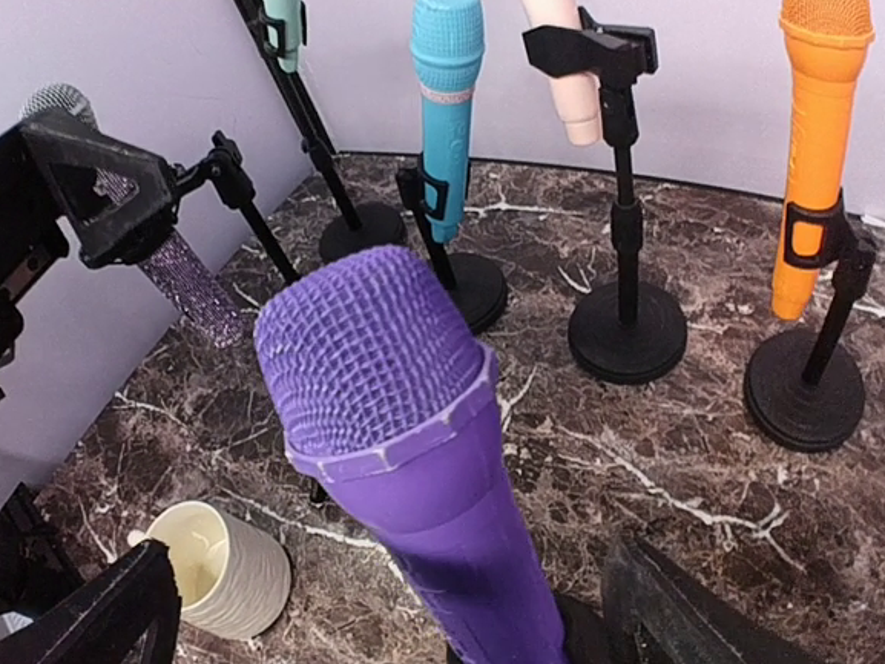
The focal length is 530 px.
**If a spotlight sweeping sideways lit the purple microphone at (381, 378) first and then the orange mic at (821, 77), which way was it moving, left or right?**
right

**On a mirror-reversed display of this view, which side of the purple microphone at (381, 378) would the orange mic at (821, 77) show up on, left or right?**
left

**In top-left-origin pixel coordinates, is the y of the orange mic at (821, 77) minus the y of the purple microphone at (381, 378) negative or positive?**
negative

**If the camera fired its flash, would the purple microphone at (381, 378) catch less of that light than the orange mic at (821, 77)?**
no

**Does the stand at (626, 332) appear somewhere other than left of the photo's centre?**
yes

